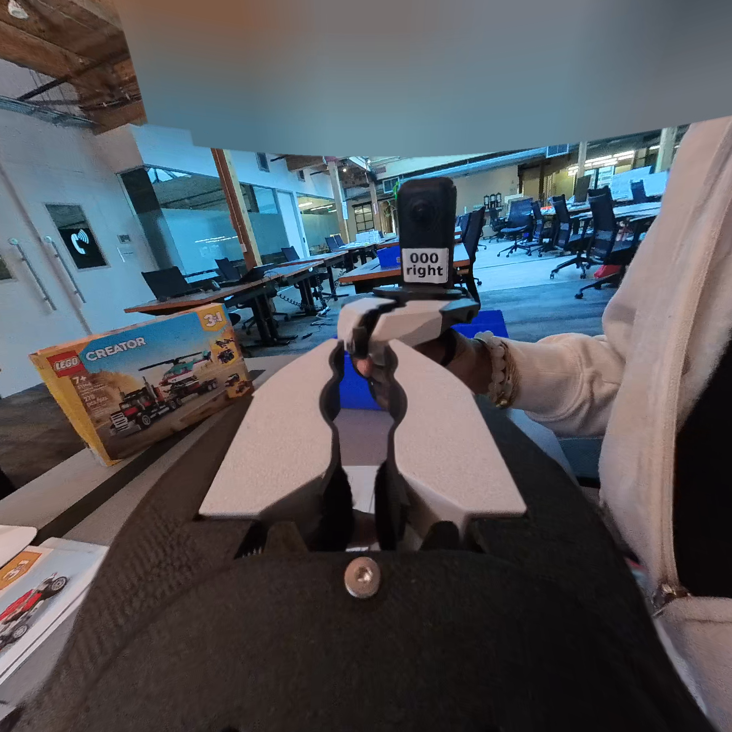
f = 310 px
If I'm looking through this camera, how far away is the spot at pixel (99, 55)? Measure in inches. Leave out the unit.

142.5

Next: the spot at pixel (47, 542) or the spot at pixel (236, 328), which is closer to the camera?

spot at pixel (47, 542)

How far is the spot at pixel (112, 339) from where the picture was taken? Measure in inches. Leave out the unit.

18.1

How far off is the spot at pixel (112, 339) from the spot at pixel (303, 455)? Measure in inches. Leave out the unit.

21.0

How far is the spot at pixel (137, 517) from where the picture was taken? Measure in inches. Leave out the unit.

2.5

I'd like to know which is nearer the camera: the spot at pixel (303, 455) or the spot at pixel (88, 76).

spot at pixel (303, 455)

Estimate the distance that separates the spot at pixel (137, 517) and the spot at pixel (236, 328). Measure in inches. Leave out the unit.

187.7

